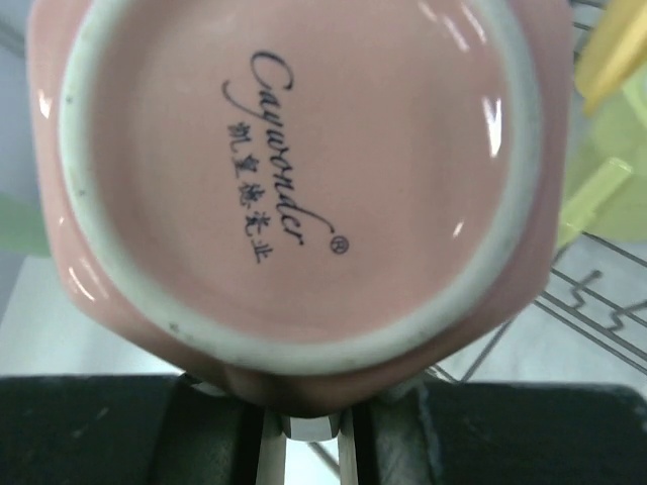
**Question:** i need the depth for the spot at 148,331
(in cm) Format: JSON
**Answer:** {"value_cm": 6}

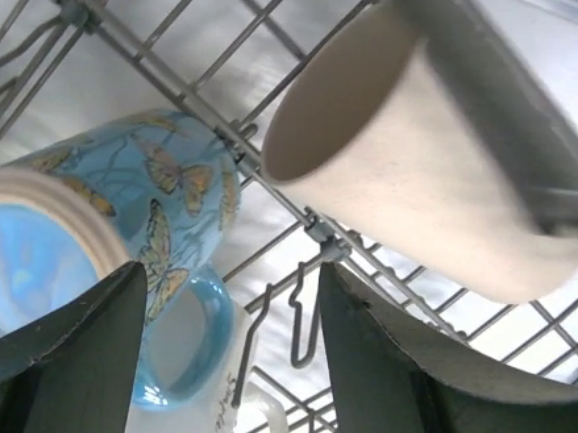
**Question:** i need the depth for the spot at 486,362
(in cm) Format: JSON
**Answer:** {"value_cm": 8}

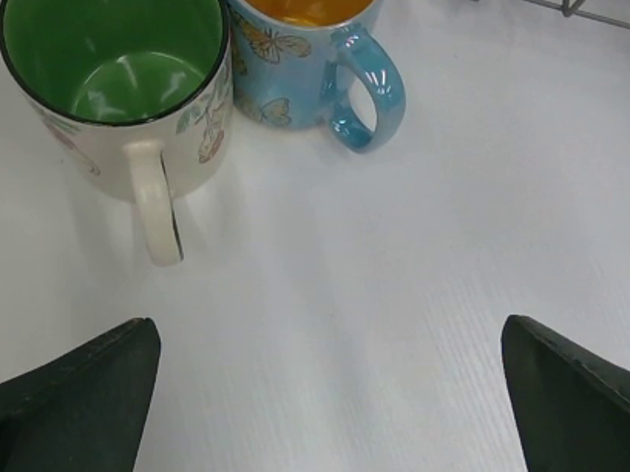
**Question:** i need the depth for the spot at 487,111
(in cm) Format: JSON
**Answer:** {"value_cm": 41}

